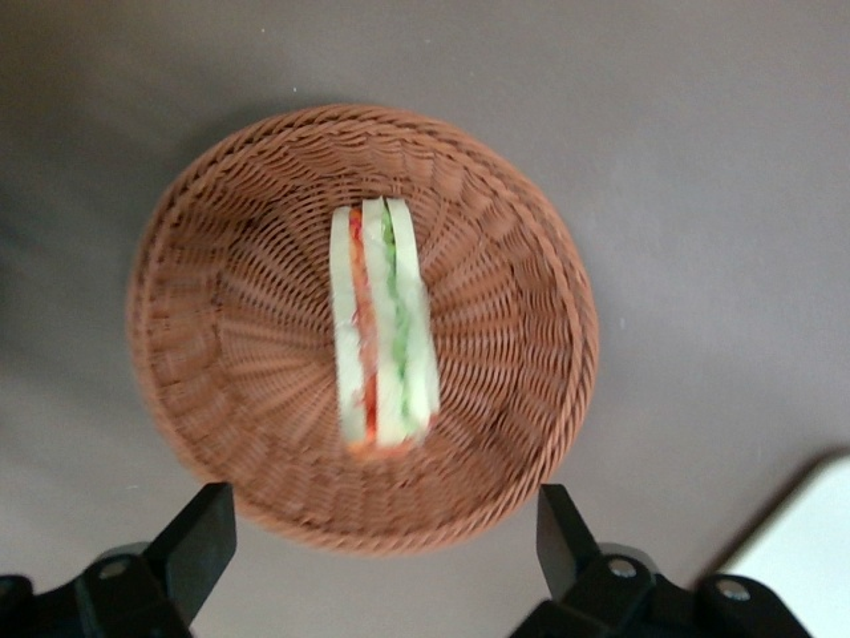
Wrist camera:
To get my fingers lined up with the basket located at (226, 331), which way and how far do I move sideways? Left: 12.9 cm.
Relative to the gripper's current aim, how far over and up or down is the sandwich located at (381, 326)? Left: 1.2 cm, up: 3.4 cm.
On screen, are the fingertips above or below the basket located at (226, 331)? Below.
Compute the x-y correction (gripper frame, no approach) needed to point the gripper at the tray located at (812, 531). Right: 30.6 cm, down: 14.0 cm.
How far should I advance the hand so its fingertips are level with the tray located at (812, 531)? About 20.5 cm.
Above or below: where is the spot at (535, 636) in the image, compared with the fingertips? Below.
